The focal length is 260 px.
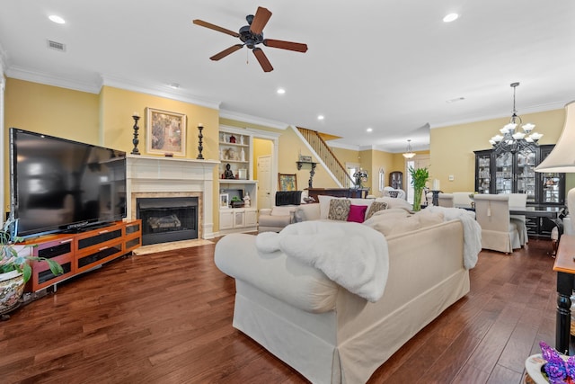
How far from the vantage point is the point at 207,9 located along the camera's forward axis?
267cm

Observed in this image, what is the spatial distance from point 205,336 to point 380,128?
24.7ft

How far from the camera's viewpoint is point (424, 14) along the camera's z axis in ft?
8.81

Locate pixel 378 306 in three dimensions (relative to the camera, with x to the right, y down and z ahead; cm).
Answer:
(53, 66, 154)

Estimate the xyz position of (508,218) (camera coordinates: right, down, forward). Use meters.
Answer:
(3.50, 0.41, 4.18)

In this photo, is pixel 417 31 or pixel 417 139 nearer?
pixel 417 31

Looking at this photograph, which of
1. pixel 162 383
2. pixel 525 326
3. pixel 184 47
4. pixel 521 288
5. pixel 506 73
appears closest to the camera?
pixel 162 383

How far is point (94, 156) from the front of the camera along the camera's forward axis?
136 inches

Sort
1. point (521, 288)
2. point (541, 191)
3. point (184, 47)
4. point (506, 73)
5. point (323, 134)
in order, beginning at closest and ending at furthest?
point (521, 288) < point (184, 47) < point (506, 73) < point (541, 191) < point (323, 134)

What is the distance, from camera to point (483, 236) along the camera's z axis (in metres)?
4.42

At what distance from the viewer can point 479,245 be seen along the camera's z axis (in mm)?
2529

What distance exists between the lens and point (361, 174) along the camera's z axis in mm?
8445

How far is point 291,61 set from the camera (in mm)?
3748

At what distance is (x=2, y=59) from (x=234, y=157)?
4.00 meters

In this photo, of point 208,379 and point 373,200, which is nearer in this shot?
point 208,379

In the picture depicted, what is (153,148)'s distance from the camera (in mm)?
4773

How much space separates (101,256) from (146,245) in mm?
1348

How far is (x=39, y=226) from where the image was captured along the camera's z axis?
2.70 m

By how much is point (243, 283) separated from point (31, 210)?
2.42 metres

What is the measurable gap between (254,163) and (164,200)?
3.46 meters

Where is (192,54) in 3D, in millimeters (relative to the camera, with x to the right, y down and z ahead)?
(-1283, -1861, 3584)

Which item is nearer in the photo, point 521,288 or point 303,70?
point 521,288

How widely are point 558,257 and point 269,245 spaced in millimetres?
1448
